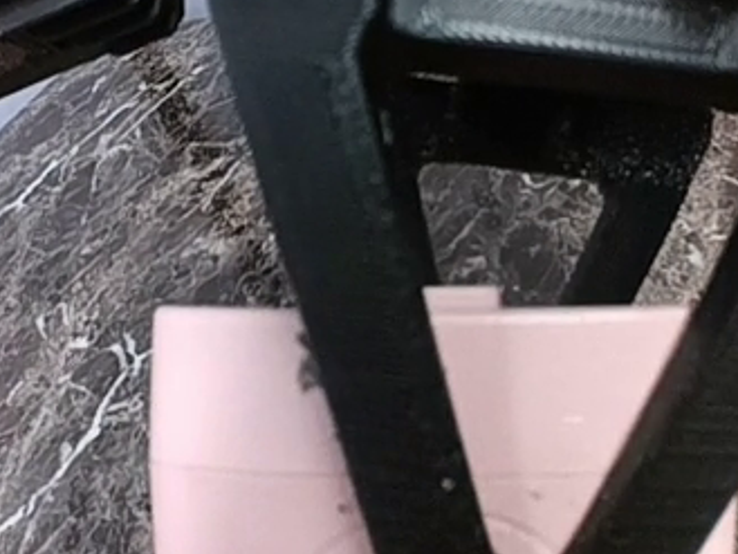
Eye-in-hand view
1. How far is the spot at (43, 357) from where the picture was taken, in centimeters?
I'd say 40.8cm.
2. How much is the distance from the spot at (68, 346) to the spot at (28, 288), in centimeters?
~8.4cm
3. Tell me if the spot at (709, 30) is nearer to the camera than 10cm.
yes
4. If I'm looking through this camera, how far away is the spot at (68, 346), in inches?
Maybe 16.0in.
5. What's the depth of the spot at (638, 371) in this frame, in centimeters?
6.6cm from the camera.
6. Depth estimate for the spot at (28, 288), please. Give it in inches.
That's 18.3in.
